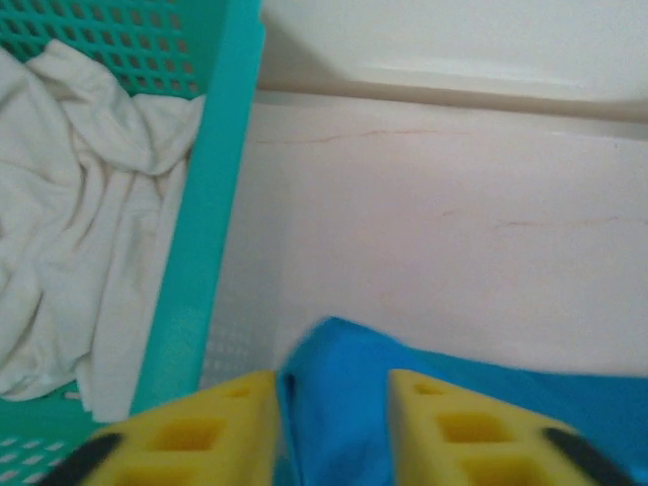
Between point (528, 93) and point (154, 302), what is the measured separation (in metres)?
0.274

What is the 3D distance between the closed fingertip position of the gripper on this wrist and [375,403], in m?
0.103

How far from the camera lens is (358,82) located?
27.4 cm

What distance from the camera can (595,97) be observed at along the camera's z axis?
0.900 ft

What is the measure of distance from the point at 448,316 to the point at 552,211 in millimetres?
98

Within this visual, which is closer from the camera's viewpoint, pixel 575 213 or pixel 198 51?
pixel 198 51

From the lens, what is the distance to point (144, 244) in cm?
21.6

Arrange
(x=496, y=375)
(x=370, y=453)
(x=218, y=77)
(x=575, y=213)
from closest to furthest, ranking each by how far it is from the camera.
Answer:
(x=218, y=77) < (x=370, y=453) < (x=496, y=375) < (x=575, y=213)

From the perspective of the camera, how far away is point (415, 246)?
9.27 inches

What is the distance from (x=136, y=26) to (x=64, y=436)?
21.1 centimetres

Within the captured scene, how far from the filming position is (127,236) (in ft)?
0.708

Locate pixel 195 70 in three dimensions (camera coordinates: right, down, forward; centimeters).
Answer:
(-7.5, -10.0, 23.0)

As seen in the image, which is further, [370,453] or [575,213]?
[575,213]

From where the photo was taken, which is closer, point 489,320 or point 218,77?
point 218,77

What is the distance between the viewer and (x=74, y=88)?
8.85 inches

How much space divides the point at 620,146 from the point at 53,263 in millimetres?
355

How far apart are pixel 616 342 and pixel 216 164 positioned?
23.4 centimetres

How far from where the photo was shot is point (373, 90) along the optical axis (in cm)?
27.4

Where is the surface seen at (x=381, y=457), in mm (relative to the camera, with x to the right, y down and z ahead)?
(26, 97, 179)

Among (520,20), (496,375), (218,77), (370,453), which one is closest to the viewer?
(218,77)

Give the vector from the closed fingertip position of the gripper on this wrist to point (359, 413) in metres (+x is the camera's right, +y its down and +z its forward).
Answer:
(0.015, 0.045, 0.091)

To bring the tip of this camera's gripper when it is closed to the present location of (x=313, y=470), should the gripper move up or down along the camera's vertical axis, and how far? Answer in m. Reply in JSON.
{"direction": "down", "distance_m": 0.067}

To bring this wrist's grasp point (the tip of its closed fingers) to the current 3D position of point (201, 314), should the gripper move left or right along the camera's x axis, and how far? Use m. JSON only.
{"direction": "left", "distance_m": 0.038}

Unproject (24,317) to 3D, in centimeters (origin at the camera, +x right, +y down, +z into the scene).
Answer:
(-15.5, 3.9, 20.4)

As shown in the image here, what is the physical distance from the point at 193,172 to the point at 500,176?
198mm

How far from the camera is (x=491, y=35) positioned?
237 millimetres

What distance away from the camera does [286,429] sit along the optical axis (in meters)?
0.179
